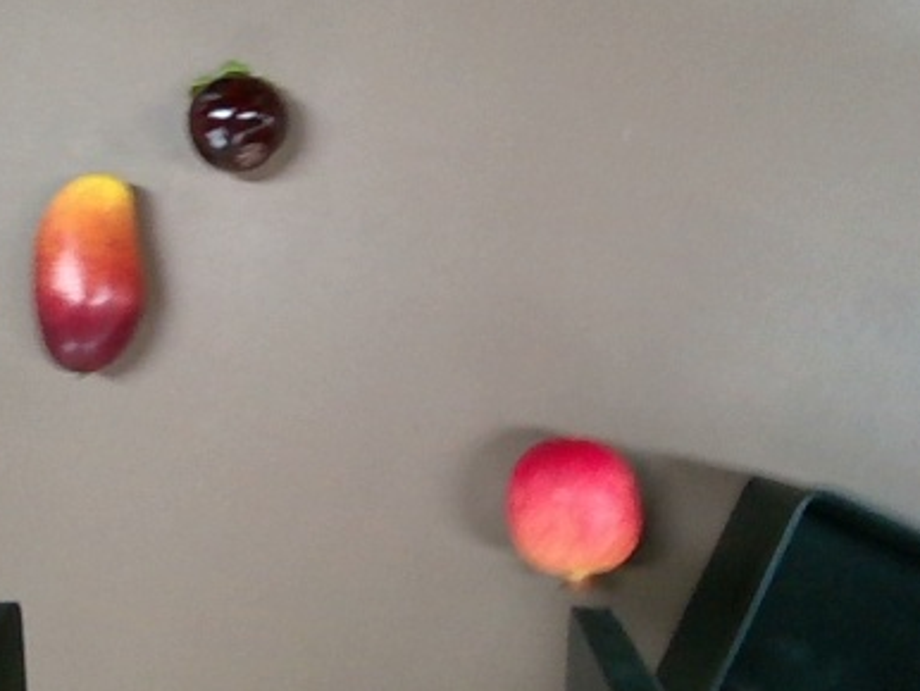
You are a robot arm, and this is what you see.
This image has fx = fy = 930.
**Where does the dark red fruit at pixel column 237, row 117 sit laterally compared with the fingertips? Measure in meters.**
left: 0.058 meters

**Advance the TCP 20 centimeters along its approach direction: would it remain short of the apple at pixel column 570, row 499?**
yes

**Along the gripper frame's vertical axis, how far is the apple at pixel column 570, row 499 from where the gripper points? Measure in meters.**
down: 0.072 meters

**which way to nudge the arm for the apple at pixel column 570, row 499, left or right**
right

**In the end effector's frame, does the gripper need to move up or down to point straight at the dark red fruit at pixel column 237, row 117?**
up

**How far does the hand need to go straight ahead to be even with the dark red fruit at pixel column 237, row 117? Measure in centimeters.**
approximately 38.8 centimeters

